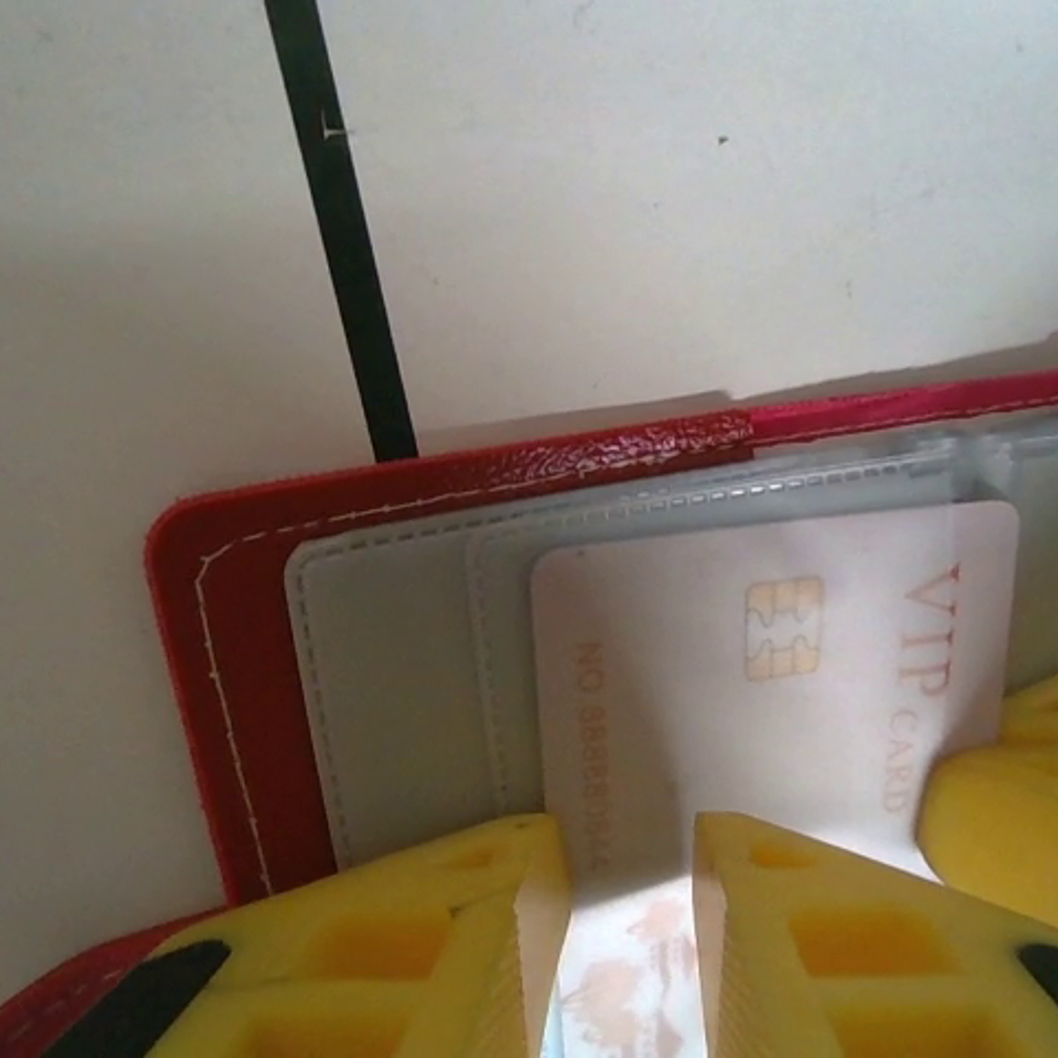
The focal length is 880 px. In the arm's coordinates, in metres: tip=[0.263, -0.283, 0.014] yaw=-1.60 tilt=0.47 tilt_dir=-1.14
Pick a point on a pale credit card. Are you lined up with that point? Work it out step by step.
Pale credit card: pixel (787, 664)
Spot straight below the gripper: (619, 851)
Offset right in the picture ≈ 0.018 m
Offset up in the picture ≈ 0.020 m
Picture right, in the arm's axes = (cos(yaw), sin(yaw)) = (cos(-1.60), sin(-1.60)) = (-0.029, -1.000)
Picture up, in the arm's axes = (-sin(yaw), cos(yaw)) = (1.000, -0.029)
Move = offset right * picture right + offset up * picture up = 0.018 * (-0.029, -1.000) + 0.020 * (1.000, -0.029) = (0.019, -0.019) m
New position = tip + move = (0.263, -0.283) + (0.019, -0.019) = (0.282, -0.302) m
Length of the move = sqrt(0.019^2 + (-0.019)^2) = 0.027 m
Lined up (within 0.02 m)? 0.027 >= 0.02, so no
